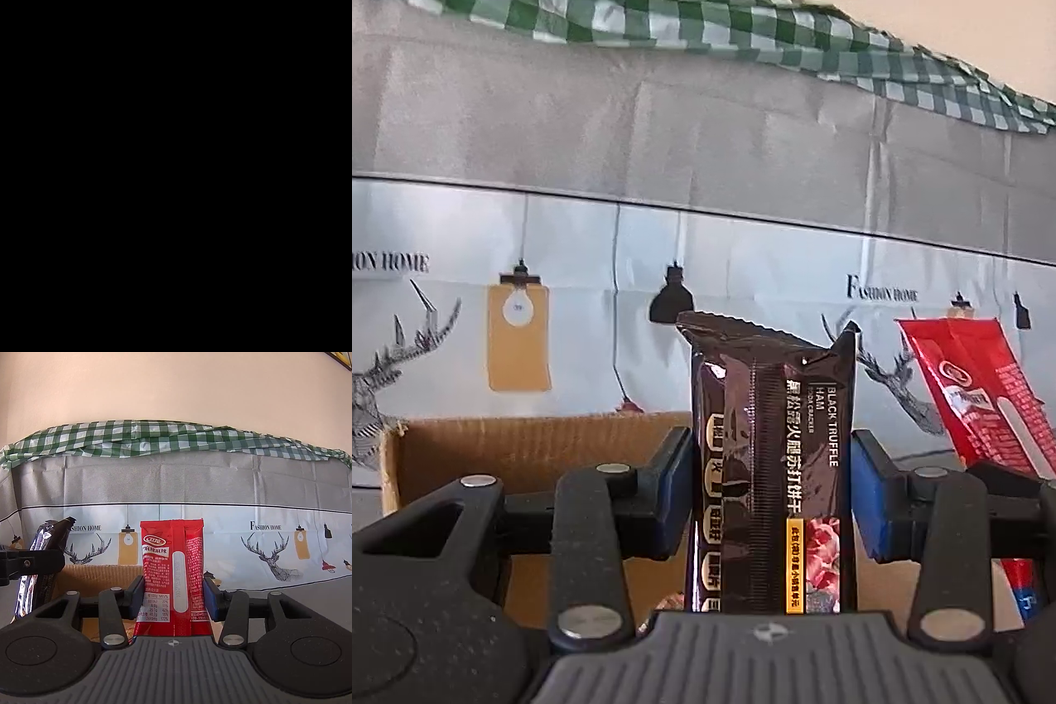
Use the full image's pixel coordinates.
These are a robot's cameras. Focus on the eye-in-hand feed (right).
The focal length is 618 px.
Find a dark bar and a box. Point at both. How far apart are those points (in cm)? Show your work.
Dark bar: at (769, 470), depth ≈ 13.0 cm
Box: at (529, 445), depth ≈ 32.0 cm
Gap across the image ≈ 14.4 cm
Depth gap = 32.0 - 13.0 = 19.0 cm
Total distance = sqrt(gap across the image^2 + depth gap^2) = sqrt(14.4^2 + 19.0^2) = 23.8 cm
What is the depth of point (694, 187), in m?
0.655
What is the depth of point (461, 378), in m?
0.513
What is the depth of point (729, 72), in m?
0.654
